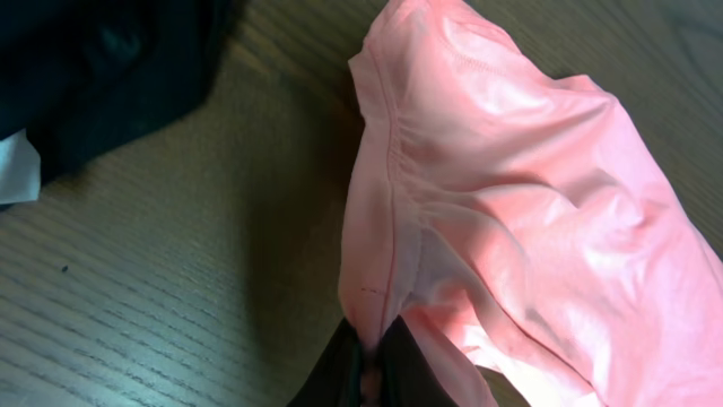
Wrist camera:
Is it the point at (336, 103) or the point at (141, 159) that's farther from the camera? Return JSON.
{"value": "point at (336, 103)"}
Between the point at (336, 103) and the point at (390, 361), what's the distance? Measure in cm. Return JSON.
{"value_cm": 17}
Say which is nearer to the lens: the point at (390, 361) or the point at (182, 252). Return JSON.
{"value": "point at (390, 361)"}
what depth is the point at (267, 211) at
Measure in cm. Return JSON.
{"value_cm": 19}
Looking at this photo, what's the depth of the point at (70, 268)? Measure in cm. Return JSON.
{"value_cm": 16}
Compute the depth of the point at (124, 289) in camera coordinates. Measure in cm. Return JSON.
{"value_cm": 17}
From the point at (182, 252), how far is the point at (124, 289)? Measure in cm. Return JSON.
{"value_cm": 3}
